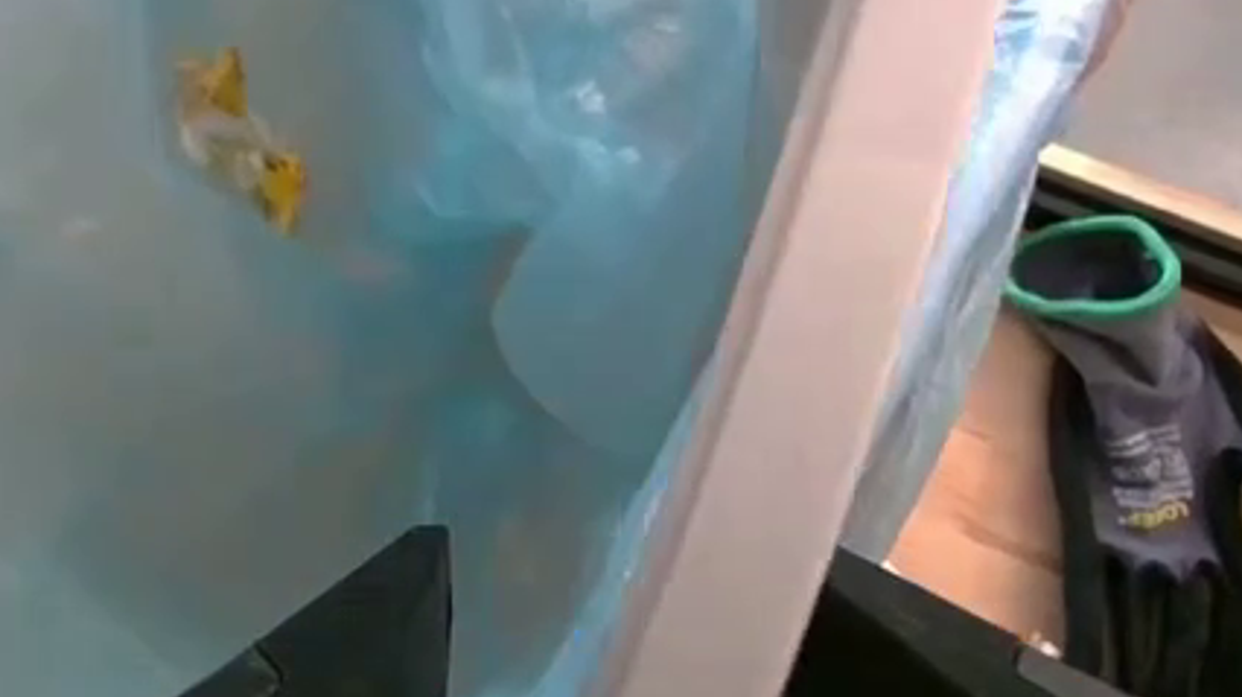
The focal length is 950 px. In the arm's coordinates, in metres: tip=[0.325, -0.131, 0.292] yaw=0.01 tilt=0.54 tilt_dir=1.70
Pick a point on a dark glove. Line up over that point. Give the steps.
Dark glove: at (1173, 433)
Going straight down, the gripper lands at: (617, 573)
Error right in the picture ≈ 0.243 m
Error up in the picture ≈ 0.060 m
Picture right, in the arm's axes = (cos(yaw), sin(yaw)) = (cos(0.01), sin(0.01)) = (1.000, 0.010)
Picture up, in the arm's axes = (-sin(yaw), cos(yaw)) = (-0.010, 1.000)
Move = error right * picture right + error up * picture up = 0.243 * (1.000, 0.010) + 0.060 * (-0.010, 1.000) = (0.242, 0.062) m
New position = tip + move = (0.325, -0.131) + (0.242, 0.062) = (0.567, -0.069) m
Length of the move = sqrt(0.242^2 + 0.062^2) = 0.250 m
Lined up already (within 0.02 m)? 0.250 >= 0.02, so no
